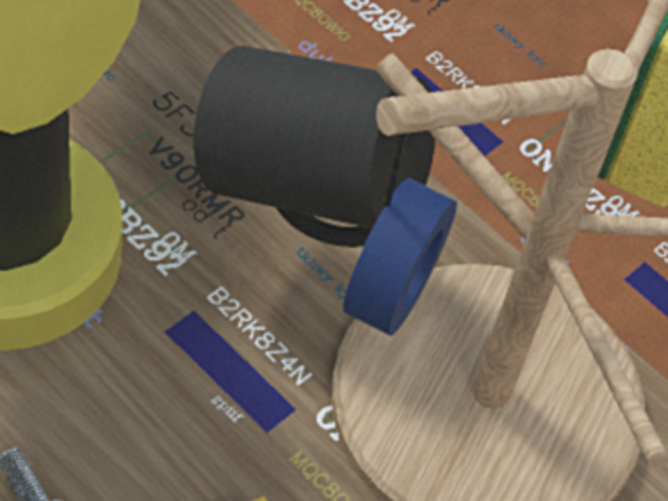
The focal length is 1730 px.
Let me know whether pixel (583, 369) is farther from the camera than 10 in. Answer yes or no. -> yes
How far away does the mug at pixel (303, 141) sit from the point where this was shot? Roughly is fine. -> 29 in
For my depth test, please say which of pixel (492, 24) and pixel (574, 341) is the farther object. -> pixel (492, 24)
